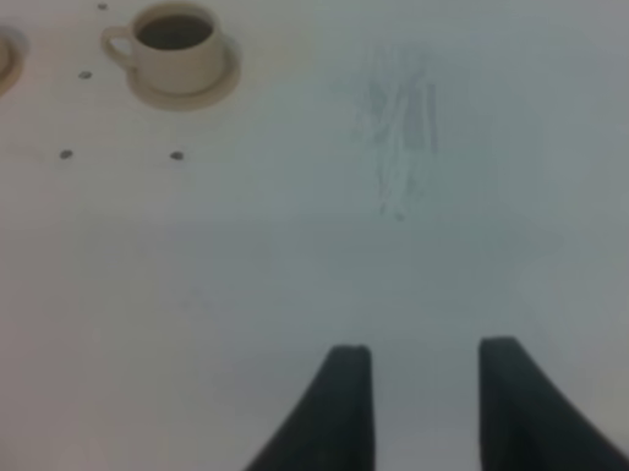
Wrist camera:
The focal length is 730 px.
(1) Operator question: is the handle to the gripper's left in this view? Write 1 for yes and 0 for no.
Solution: 1
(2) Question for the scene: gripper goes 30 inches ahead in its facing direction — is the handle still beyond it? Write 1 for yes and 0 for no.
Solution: 0
